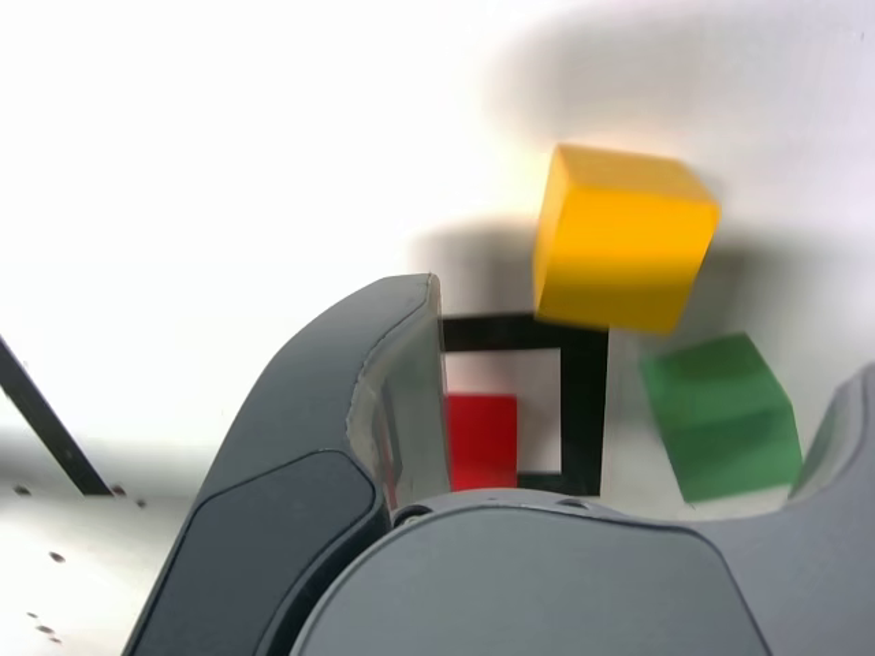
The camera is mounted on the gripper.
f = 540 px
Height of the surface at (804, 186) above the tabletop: 0.0 in
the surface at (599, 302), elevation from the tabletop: 1.6 in
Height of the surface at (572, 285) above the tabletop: 1.6 in
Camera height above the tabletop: 6.9 in
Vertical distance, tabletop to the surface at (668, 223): 1.7 in
